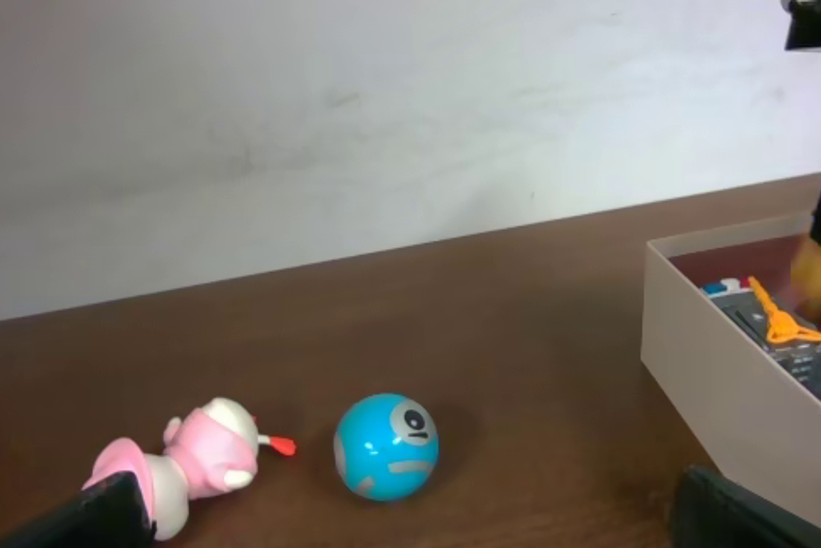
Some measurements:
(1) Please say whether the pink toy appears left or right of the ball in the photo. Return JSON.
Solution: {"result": "left"}
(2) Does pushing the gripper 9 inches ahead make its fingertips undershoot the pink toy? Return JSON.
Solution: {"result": false}
